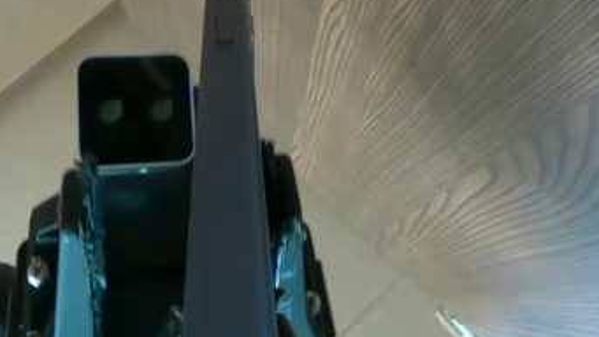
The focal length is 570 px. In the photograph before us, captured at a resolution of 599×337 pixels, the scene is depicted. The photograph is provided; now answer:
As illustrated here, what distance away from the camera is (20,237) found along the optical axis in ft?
2.729

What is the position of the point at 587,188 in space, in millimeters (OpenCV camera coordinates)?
(167, 11, 350)

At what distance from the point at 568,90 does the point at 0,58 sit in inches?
28.74

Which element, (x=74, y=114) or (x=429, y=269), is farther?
(x=74, y=114)

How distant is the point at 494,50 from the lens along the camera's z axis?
12.28 inches

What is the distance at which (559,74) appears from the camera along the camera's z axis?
0.957 feet

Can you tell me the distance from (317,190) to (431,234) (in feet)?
0.828

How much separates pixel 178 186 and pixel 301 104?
1.417ft

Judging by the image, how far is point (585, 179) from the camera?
345 mm

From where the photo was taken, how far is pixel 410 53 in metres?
0.375

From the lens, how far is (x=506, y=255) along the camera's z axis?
1.682 feet

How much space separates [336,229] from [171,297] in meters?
0.701

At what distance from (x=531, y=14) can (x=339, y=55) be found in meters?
0.195

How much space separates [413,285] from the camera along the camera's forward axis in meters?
0.838

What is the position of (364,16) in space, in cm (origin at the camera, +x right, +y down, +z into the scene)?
(4.3, -10.2, 38.1)

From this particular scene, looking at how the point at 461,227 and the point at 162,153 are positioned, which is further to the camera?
the point at 461,227

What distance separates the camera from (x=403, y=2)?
0.339m

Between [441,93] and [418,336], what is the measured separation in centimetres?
56.4

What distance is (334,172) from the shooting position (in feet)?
2.307

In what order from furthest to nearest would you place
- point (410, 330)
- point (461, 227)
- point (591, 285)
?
point (410, 330)
point (461, 227)
point (591, 285)

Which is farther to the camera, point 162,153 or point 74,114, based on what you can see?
point 74,114

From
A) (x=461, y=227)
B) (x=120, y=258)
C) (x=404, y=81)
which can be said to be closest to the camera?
(x=120, y=258)

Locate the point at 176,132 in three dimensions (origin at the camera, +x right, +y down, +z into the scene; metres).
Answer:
(-0.045, -0.013, 0.203)
